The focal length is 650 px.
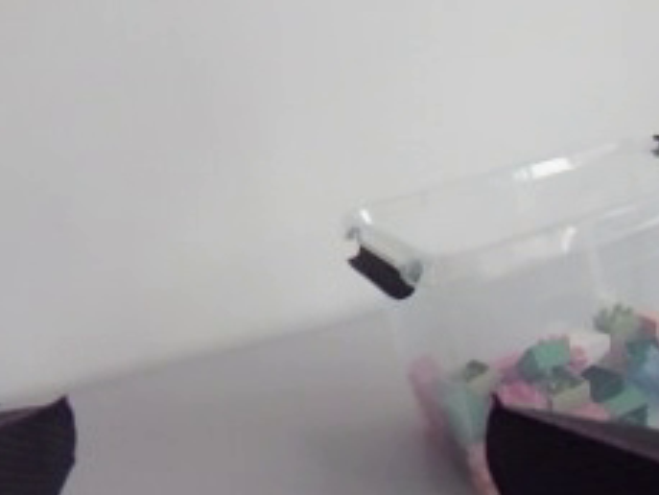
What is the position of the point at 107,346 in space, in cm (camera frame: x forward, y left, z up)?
(74.7, 26.6, -12.0)

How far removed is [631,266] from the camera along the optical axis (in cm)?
35.3

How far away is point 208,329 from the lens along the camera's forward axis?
0.766m

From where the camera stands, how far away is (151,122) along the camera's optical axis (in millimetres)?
708

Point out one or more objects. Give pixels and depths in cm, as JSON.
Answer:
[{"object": "container", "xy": [579, 254], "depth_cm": 32.5}]

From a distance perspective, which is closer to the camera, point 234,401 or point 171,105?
point 234,401

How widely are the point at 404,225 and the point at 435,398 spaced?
135 mm

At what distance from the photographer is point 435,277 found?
318 mm

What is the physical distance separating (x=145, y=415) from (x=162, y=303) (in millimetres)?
161

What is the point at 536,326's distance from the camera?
0.351 m

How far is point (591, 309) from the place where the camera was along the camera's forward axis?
14.06 inches

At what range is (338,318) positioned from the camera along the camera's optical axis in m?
0.791

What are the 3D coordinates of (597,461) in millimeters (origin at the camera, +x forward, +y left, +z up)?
(73, -34, -26)

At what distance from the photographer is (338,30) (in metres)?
0.725

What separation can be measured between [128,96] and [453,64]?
1.261 feet

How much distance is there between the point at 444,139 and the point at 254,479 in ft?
1.537

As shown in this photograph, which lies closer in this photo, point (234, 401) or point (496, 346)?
point (496, 346)

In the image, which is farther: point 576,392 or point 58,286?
point 58,286
